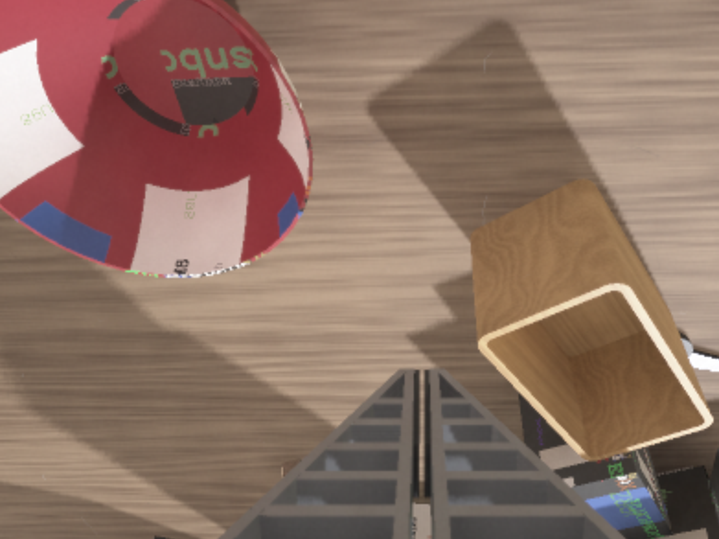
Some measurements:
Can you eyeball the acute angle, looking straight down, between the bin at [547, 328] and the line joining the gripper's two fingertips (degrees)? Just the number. 56
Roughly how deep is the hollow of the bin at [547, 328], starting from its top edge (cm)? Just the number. 5
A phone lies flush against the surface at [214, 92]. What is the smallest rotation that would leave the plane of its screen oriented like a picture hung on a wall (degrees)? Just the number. 90
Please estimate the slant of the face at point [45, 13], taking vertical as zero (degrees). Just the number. 30
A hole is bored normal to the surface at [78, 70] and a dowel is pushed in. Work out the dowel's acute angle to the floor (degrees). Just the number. 32
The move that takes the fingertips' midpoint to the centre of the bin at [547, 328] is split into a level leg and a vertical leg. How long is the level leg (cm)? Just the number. 7
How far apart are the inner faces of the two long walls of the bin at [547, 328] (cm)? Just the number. 5
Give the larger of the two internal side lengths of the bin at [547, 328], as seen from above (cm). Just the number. 8
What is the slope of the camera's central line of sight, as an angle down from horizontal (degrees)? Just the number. 46
